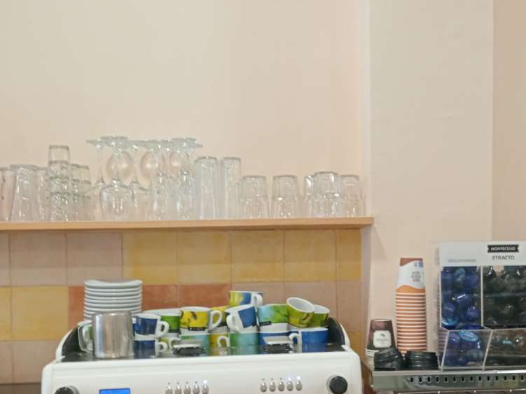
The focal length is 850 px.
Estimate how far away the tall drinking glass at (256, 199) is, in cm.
230.0
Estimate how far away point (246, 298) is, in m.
1.98
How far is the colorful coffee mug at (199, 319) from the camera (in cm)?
195.5
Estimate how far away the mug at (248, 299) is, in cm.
200.8
